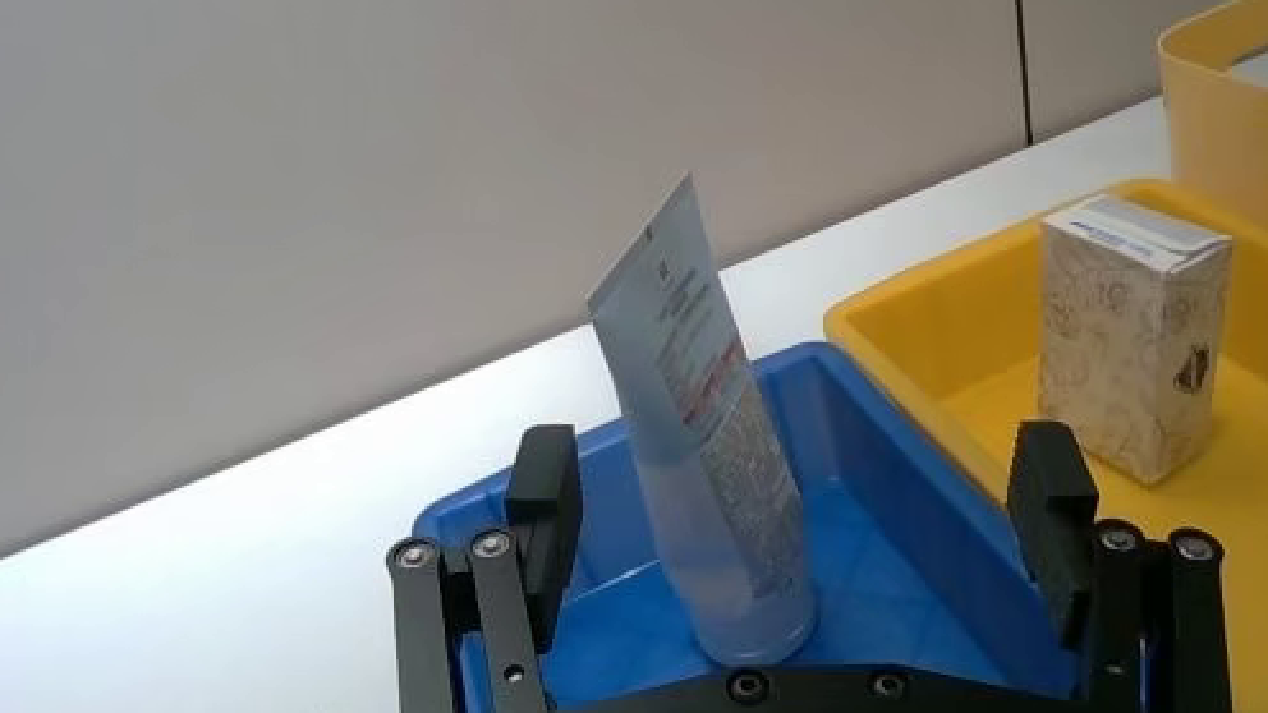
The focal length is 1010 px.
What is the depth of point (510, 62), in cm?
49.0
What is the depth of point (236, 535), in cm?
48.0
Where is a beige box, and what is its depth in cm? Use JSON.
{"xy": [1133, 292], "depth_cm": 34.8}
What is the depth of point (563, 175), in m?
0.530
